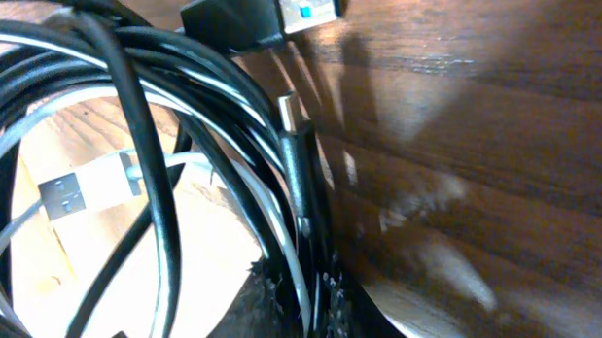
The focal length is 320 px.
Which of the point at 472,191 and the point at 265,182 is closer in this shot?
the point at 472,191

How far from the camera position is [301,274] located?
0.08m

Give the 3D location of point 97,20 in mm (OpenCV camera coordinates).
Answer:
(-49, -36, 75)

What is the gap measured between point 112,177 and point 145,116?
0.146ft

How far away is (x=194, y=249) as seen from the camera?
0.17 m

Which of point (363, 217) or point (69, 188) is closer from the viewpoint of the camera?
point (363, 217)

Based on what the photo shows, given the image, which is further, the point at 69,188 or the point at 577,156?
the point at 69,188

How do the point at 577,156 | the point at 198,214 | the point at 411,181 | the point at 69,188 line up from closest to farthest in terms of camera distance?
the point at 577,156, the point at 411,181, the point at 69,188, the point at 198,214

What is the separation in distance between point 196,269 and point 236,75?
145 millimetres

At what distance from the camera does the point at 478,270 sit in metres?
0.07

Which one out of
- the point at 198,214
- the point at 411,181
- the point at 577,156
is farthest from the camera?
the point at 198,214

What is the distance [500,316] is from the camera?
0.219 feet

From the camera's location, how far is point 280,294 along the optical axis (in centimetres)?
7.8

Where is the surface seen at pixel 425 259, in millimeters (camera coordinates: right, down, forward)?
(29, 21, 74)

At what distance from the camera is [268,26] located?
7.4 centimetres

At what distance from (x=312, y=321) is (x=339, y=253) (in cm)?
2.1

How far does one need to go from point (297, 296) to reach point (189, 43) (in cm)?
6.8

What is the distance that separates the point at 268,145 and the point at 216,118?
0.050ft

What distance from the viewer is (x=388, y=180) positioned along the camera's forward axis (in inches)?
2.89

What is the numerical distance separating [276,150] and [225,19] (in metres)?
0.04

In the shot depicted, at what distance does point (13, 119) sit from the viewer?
0.325 ft

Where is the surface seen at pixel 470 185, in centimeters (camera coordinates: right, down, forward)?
(3.3, 0.3, 6.1)

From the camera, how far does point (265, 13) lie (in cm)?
7.4
